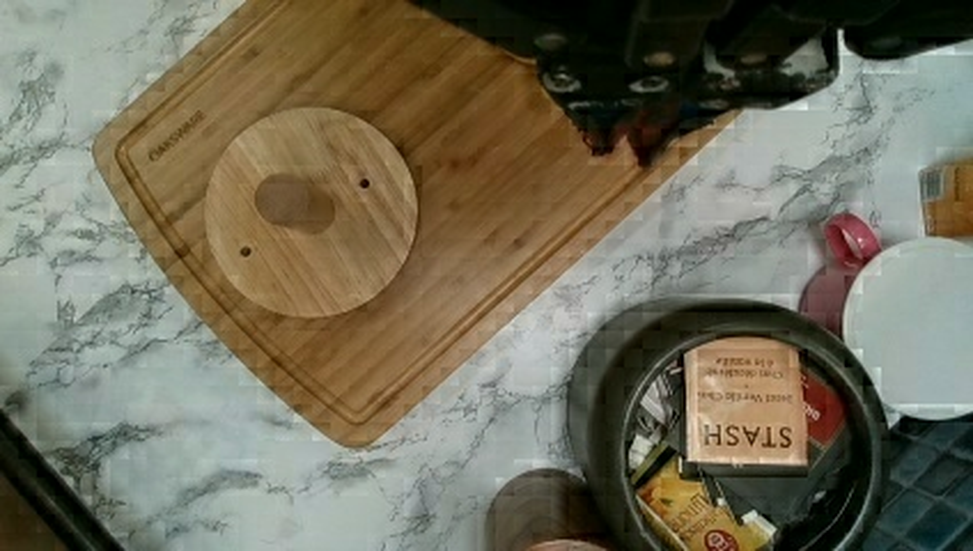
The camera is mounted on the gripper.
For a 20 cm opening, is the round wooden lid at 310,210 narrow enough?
yes
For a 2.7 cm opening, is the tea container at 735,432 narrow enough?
no
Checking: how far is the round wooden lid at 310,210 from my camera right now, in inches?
approximately 16.5 in
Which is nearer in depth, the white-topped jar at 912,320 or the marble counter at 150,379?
the white-topped jar
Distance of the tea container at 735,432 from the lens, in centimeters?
approximately 37.8 cm
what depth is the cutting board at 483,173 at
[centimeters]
approximately 50.0 cm
